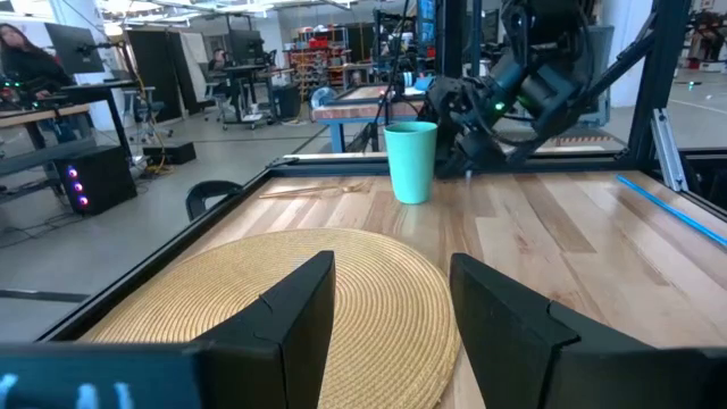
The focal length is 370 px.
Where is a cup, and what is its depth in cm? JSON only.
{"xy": [410, 136], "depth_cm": 55.9}
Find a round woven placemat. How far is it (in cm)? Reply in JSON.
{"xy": [394, 340], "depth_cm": 32.5}
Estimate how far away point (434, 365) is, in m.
0.297
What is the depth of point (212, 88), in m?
4.773
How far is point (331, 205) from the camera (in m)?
0.636
